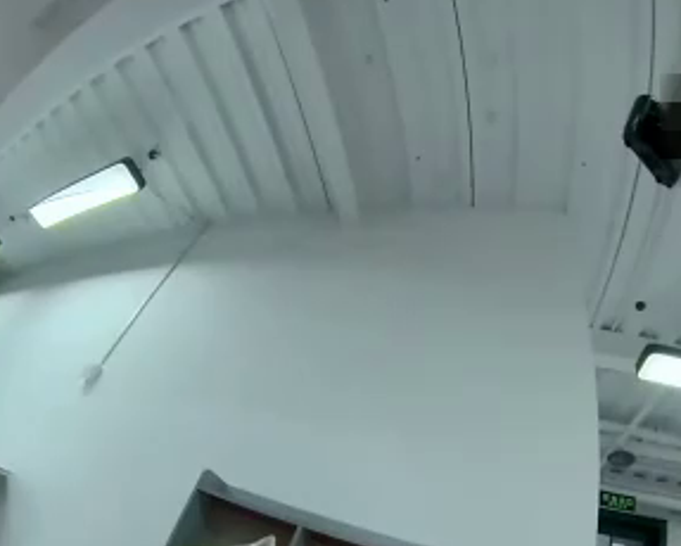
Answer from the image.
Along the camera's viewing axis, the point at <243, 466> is 36.3 in out.
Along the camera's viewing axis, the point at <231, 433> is 40.5 in out.
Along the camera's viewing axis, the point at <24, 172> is 97.7 in out.
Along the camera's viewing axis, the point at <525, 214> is 66.6 in out.
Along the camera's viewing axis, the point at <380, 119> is 67.9 in out.
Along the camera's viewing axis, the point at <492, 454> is 32.6 in out.
